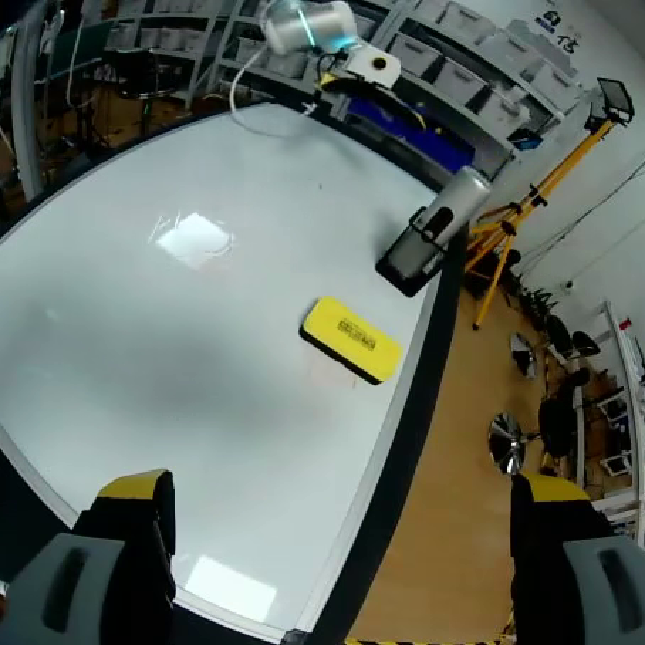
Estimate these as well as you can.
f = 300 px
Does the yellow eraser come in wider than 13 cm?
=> no
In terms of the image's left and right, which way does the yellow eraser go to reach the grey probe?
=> right
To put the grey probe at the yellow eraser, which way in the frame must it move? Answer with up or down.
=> down
